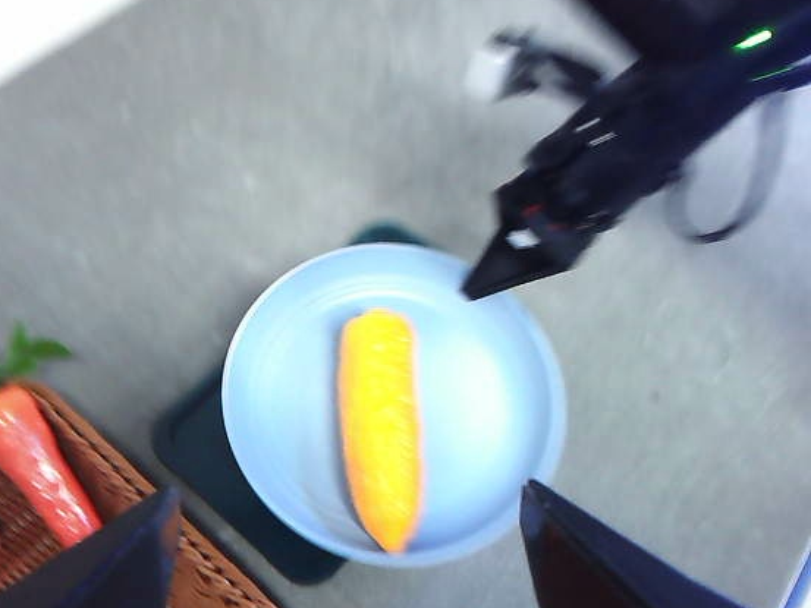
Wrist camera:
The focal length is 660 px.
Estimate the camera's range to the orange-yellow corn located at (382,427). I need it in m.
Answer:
I'd say 0.394 m.
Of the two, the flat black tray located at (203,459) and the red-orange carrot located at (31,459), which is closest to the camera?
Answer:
The red-orange carrot.
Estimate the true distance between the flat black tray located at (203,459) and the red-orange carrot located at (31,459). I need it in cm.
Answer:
Around 10.9 cm.
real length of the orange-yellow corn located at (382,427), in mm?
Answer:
Maybe 150 mm.
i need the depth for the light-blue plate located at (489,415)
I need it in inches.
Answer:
Close to 17.7 in.
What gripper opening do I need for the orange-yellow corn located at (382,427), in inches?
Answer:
I'd put it at 1.9 in.
